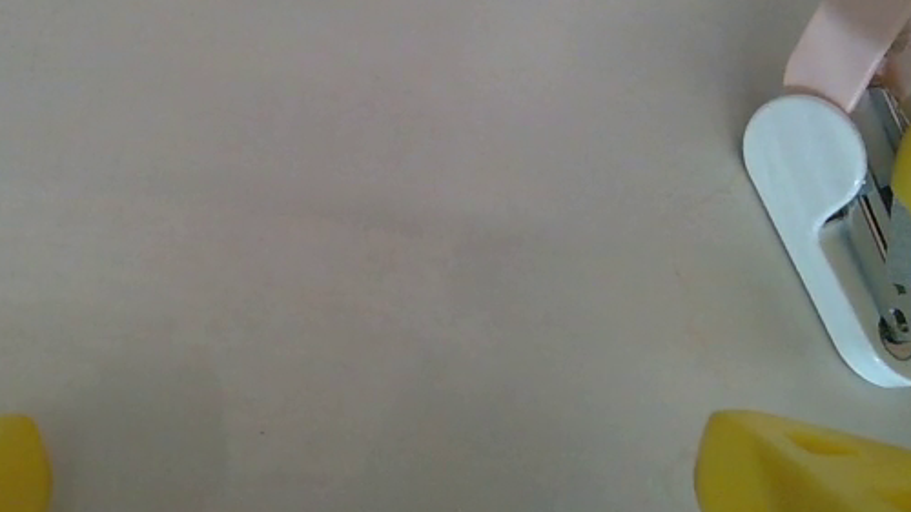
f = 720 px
The stapler at column 806, row 157 lies ahead of the gripper tips, along the gripper axis, by 6.8 centimeters.
From the hand's current position, the stapler at column 806, row 157 is to the right.
The gripper, to aim squarely at the stapler at column 806, row 157, must move in the image up.
